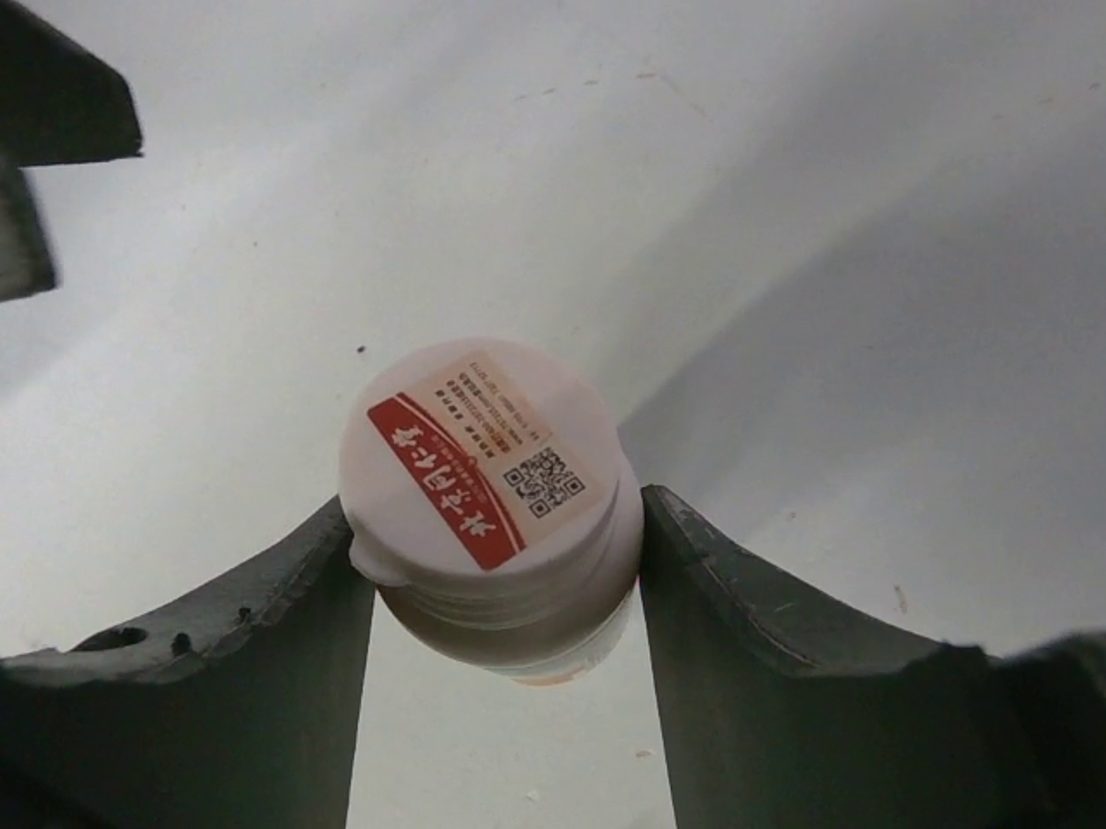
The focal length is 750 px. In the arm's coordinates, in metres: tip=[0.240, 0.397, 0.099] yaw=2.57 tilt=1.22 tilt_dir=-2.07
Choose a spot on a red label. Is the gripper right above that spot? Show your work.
Red label: at (438, 461)
Where the gripper would land: (509, 502)
Offset right in the image ≈ 0.000 m
Offset up in the image ≈ -0.006 m (measured in the arm's xy plane; from this camera angle, the point appears above the landing spot)
Image right, in the arm's axes = (cos(yaw), sin(yaw)) = (cos(2.57), sin(2.57)) = (-0.841, 0.541)
Image up, in the arm's axes = (-sin(yaw), cos(yaw)) = (-0.541, -0.841)
Move = offset right × image right + offset up × image up = 0.000 × (-0.841, 0.541) + (-0.006) × (-0.541, -0.841) = (0.003, 0.005) m
Goal = tip + move = (0.240, 0.397) + (0.003, 0.005) = (0.243, 0.402) m
Distance to move = √(0.003² + 0.005²) = 0.006 m
Lined up (within 0.02 m)? 0.006 < 0.02, so yes
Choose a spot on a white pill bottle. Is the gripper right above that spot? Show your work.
White pill bottle: at (488, 484)
Where the gripper would land: (509, 502)
Offset right in the image ≈ 0.007 m (measured in the arm's xy plane; from this camera angle, the point appears left of the landing spot)
Offset up in the image ≈ -0.010 m (measured in the arm's xy plane; from this camera angle, the point appears above the landing spot)
Image right, in the arm's axes = (cos(yaw), sin(yaw)) = (cos(2.57), sin(2.57)) = (-0.841, 0.541)
Image up, in the arm's axes = (-sin(yaw), cos(yaw)) = (-0.541, -0.841)
Move = offset right × image right + offset up × image up = 0.007 × (-0.841, 0.541) + (-0.010) × (-0.541, -0.841) = (0.000, 0.012) m
Goal = tip + move = (0.240, 0.397) + (0.000, 0.012) = (0.240, 0.409) m
Distance to move = √(0.000² + 0.012²) = 0.012 m
Lined up (within 0.02 m)? 0.012 < 0.02, so yes
